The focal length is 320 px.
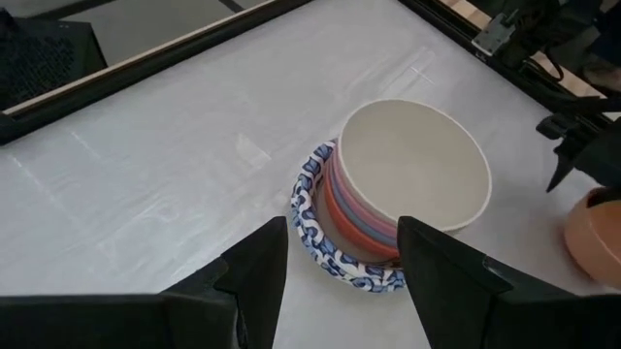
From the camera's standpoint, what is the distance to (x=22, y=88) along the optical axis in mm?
750

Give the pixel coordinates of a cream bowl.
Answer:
(412, 166)

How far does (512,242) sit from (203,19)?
203.8 cm

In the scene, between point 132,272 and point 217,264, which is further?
point 132,272

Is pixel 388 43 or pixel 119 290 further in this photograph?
pixel 388 43

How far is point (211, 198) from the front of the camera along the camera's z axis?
0.376 m

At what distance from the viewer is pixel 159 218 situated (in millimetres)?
349

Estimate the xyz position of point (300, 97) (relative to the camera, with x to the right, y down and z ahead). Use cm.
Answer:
(-2.0, -12.6, 49.9)

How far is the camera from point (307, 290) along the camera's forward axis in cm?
34.8

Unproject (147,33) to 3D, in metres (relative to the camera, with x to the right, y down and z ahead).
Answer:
(-0.929, -0.804, 1.740)

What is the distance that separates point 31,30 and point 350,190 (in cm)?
107.4

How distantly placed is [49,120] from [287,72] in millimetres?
331

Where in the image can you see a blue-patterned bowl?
(320,241)

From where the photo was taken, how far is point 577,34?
0.527 metres

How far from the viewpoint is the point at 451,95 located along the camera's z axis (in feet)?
1.969

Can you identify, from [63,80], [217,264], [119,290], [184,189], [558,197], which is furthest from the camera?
[63,80]

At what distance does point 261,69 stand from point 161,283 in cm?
35.1

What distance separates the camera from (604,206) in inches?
16.31

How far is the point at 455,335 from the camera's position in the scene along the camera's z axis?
71 millimetres
